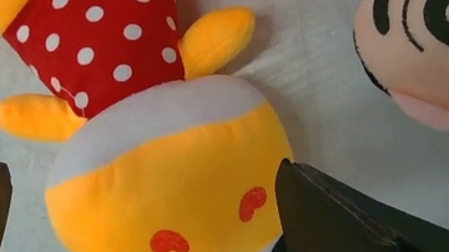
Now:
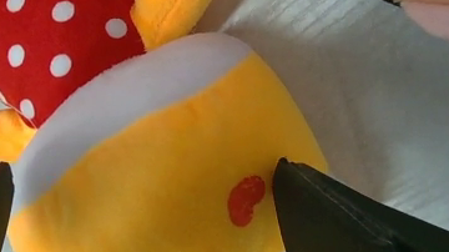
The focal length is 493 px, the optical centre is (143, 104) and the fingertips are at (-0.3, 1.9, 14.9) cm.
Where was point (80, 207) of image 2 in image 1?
[130, 183]
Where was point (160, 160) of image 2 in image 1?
[201, 160]
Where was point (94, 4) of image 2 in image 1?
[156, 32]
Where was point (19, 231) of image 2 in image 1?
[66, 195]
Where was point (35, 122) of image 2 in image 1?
[86, 112]
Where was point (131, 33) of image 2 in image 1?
[178, 61]
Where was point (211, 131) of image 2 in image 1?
[239, 149]
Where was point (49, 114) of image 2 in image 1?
[102, 108]
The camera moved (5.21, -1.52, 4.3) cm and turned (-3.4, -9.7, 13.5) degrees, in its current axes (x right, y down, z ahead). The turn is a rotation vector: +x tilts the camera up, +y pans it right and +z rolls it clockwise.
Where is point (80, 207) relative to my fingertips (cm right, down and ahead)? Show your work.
Match in image 1: (130, 183)
Lens distortion: small
Without the rotation = (130, 183) rotated by (3.4, 9.7, -13.5) degrees = (229, 145)
Parallax in x = 229 − 80 = 149 px
Pixels from centre = 229 − 143 = 86 px
Depth = (focal length × move right − pixels from centre × move ahead) / parallax = (493 × 5.21 − 86 × 4.3) / 149 = (2568.53 − 369.8) / 149 = 2198.73 / 149 = 14.8 cm
Right of the camera = (x − centre x) × depth / focal length = (80 − 143) × 14.8 / 493 = -1.9 cm
Down from the camera = (y − centre y) × depth / focal length = (207 − 104) × 14.8 / 493 = 3.1 cm
Offset = (right, down, depth) − fingertips = (-1.9, 3.1, 14.8) − (-0.3, 1.9, 14.9) = (-1.6, 1.2, -0.1) cm
Between the fingers? yes
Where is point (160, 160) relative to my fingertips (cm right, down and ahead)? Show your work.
Match in image 1: (201, 160)
Lens distortion: small
Without the rotation = (201, 160) rotated by (3.4, 9.7, -13.5) degrees = (296, 107)
Parallax in x = 296 − 160 = 136 px
Pixels from centre = 296 − 143 = 153 px
Depth = (focal length × move right − pixels from centre × move ahead) / parallax = (493 × 5.21 − 153 × 4.3) / 136 = (2568.53 − 657.9) / 136 = 1910.63 / 136 = 14.0 cm
Right of the camera = (x − centre x) × depth / focal length = (160 − 143) × 14.0 / 493 = 0.5 cm
Down from the camera = (y − centre y) × depth / focal length = (160 − 104) × 14.0 / 493 = 1.6 cm
Offset = (right, down, depth) − fingertips = (0.5, 1.6, 14.0) − (-0.3, 1.9, 14.9) = (0.8, -0.3, -0.9) cm
Between the fingers? yes
